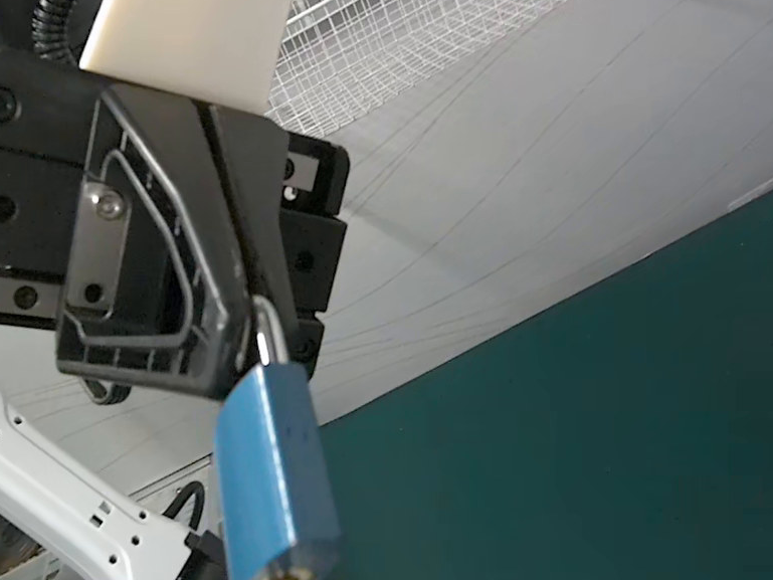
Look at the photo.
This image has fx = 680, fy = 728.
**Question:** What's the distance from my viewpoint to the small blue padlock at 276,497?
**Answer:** about 0.085 m

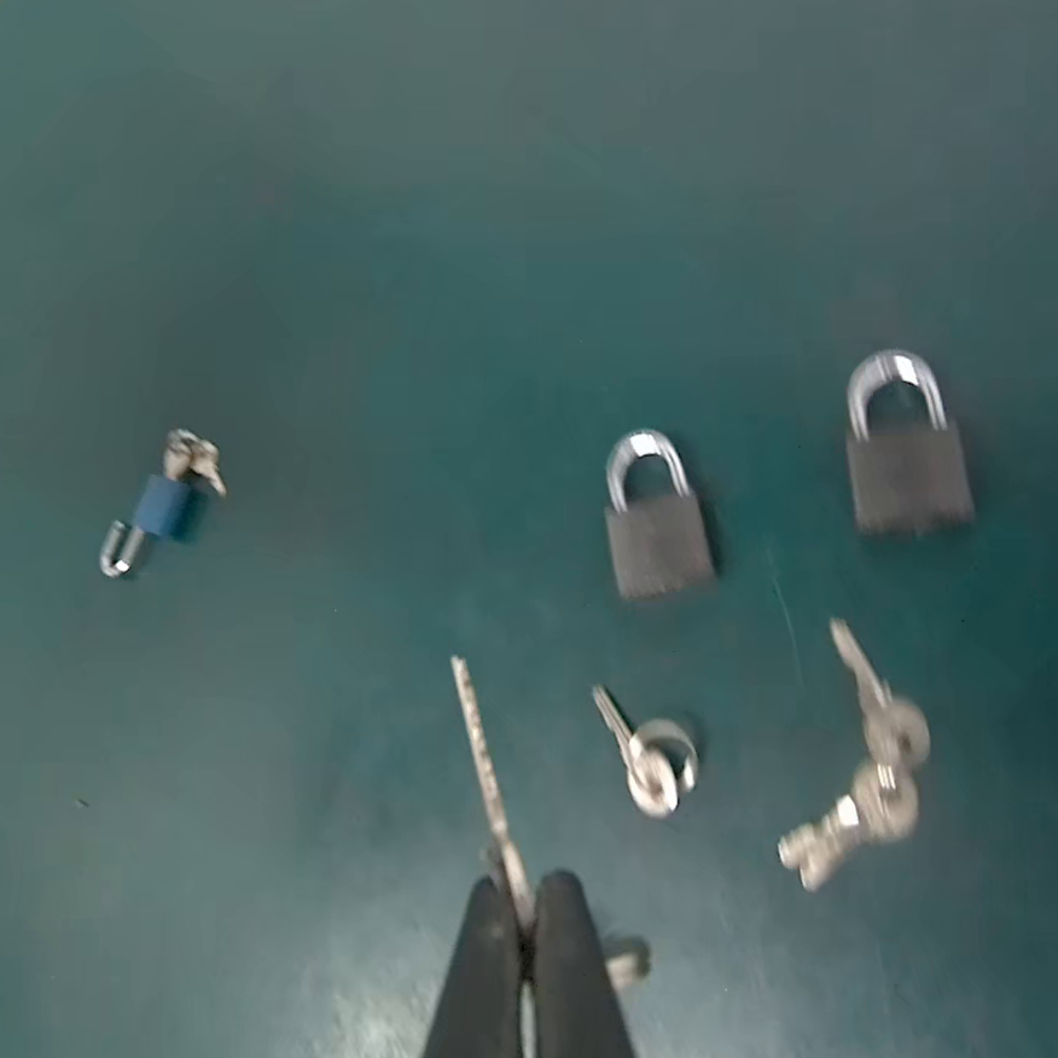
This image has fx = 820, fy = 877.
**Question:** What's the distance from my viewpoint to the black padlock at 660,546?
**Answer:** about 0.263 m

